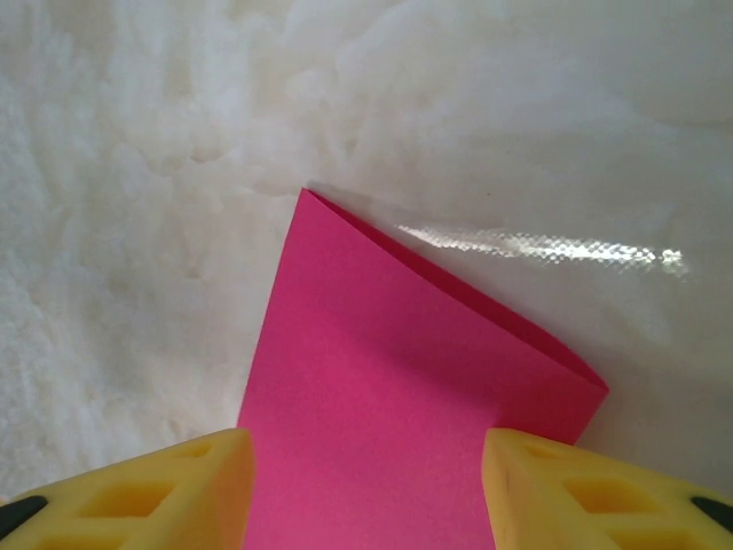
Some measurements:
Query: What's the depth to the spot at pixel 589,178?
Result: From where the picture was taken, the spot at pixel 589,178 is about 8.8 cm away.
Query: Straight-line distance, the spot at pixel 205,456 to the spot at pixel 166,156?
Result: The spot at pixel 166,156 lies at a distance from the spot at pixel 205,456 of about 13.8 cm.
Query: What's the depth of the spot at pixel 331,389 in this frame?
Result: The spot at pixel 331,389 lies at roughly 13.4 cm from the camera.
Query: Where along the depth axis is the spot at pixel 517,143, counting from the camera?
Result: The distance from the camera to the spot at pixel 517,143 comes out to 9.5 cm.
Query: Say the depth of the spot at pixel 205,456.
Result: The spot at pixel 205,456 sits 7.7 cm from the camera.
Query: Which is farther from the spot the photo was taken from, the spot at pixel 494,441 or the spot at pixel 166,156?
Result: Between the spot at pixel 494,441 and the spot at pixel 166,156, the greater distance from the camera belongs to the spot at pixel 166,156.
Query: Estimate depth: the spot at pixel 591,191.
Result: The z-distance from the camera to the spot at pixel 591,191 is 8.8 cm.
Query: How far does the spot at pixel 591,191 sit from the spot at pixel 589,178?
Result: The 3D distance between the spot at pixel 589,178 and the spot at pixel 591,191 comes to 0.3 cm.
